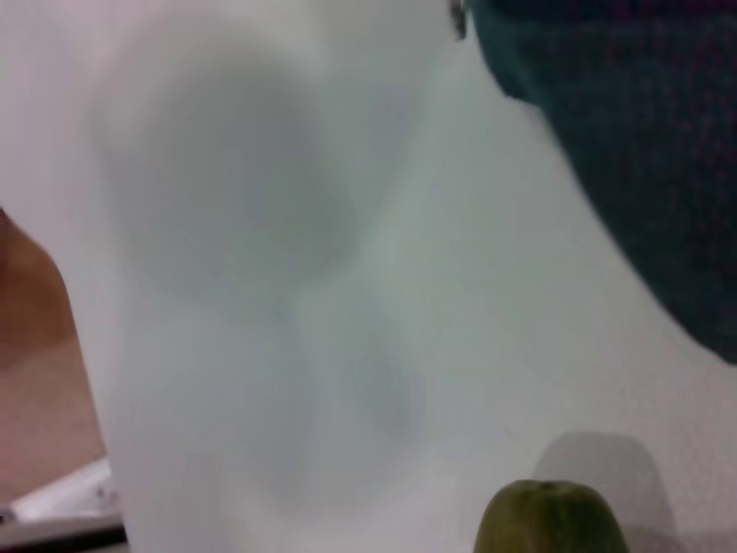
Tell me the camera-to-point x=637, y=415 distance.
Approx. 211 millimetres.

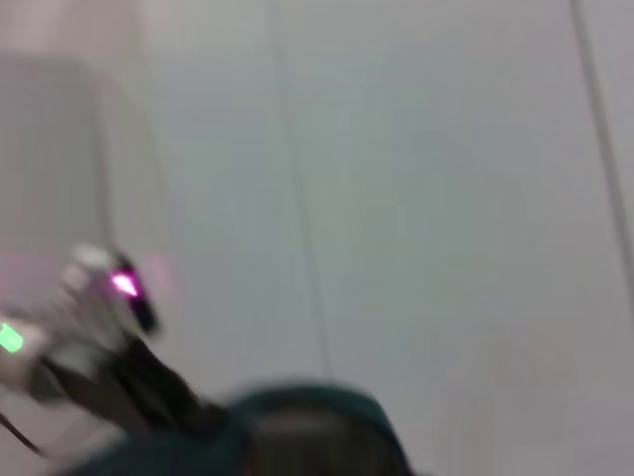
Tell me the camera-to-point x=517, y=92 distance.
Approx. 525 millimetres.

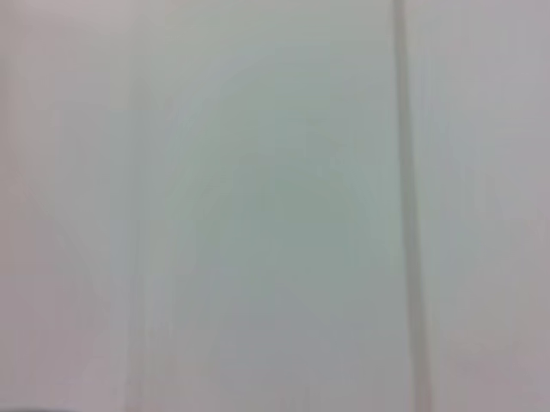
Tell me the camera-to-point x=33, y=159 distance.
Approx. 888 millimetres.

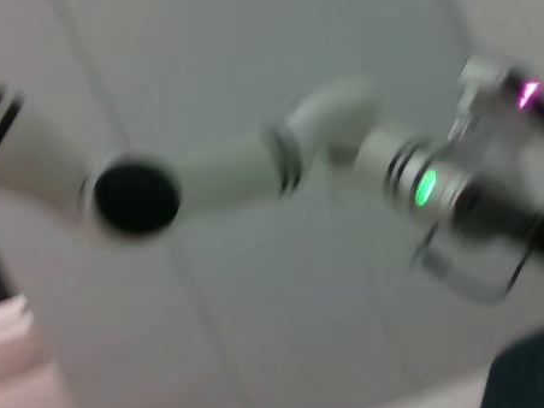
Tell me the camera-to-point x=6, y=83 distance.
Approx. 1500 millimetres.

